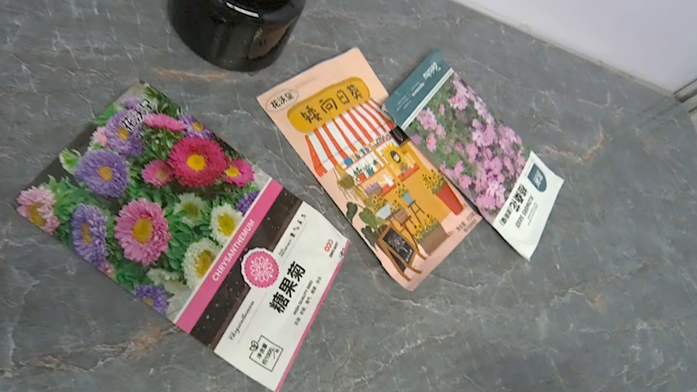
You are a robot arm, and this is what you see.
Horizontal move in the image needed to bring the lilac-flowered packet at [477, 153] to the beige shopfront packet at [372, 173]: left.
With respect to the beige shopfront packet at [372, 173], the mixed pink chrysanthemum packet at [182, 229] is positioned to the left in the frame.
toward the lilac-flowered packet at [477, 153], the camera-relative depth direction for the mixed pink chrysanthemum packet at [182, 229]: farther
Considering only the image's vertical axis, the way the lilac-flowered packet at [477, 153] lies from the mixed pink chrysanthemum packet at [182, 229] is up.
